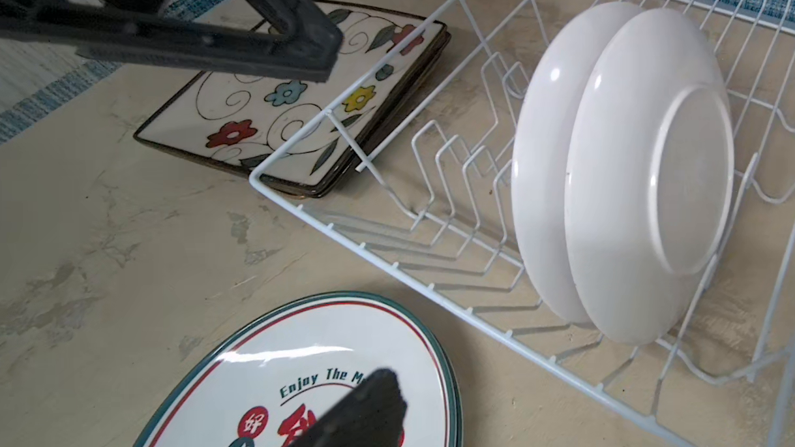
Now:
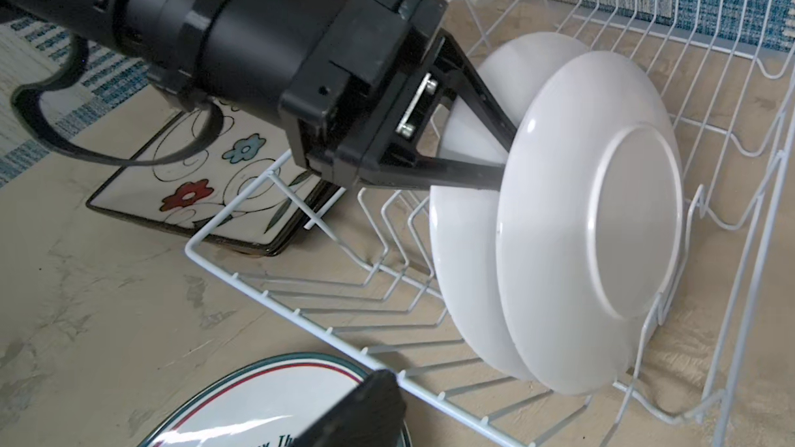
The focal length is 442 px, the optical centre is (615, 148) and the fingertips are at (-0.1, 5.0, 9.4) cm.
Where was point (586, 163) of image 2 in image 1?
[650, 118]
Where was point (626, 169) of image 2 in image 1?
[685, 129]
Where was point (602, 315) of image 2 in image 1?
[658, 268]
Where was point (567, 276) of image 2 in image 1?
[636, 226]
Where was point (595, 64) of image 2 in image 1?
[658, 22]
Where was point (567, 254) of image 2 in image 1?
[637, 205]
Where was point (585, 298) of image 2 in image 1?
[644, 249]
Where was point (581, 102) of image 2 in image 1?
[645, 58]
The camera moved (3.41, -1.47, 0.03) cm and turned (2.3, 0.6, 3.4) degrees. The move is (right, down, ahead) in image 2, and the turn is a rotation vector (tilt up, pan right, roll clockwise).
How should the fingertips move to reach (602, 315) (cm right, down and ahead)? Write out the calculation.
In image 1: (658, 268)
Lens distortion: small
Corrected for the turn = (658, 268) rotated by (-2.3, -0.6, -3.4) degrees = (661, 284)
Parallax in x = 661 - 602 = 59 px
Pixels from centre = 661 - 615 = 46 px
Depth = (focal length * move right - pixels from centre * move ahead) / parallax = (442 * 3.41 - 46 * 0.03) / 59 = (1507.22 - 1.38) / 59 = 1505.84 / 59 = 25.5 cm
Right of the camera: about -0.8 cm
Down from the camera: about 9.1 cm
Offset = (right, down, depth) - fingertips = (-0.8, 9.1, 25.5) - (-0.1, 5.0, 9.4) = (-0.7, 4.1, 16.1) cm
Is that point where the fingertips would close? no
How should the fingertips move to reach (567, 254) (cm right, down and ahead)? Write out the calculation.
In image 1: (637, 205)
Lens distortion: small
Corrected for the turn = (637, 205) rotated by (-2.3, -0.6, -3.4) degrees = (636, 222)
Parallax in x = 636 - 567 = 69 px
Pixels from centre = 636 - 615 = 21 px
Depth = (focal length * move right - pixels from centre * move ahead) / parallax = (442 * 3.41 - 21 * 0.03) / 69 = (1507.22 - 0.63) / 69 = 1506.59 / 69 = 21.8 cm
Right of the camera: about -2.4 cm
Down from the camera: about 4.9 cm
Offset = (right, down, depth) - fingertips = (-2.4, 4.9, 21.8) - (-0.1, 5.0, 9.4) = (-2.3, -0.1, 12.4) cm
Is that point where the fingertips would close? no
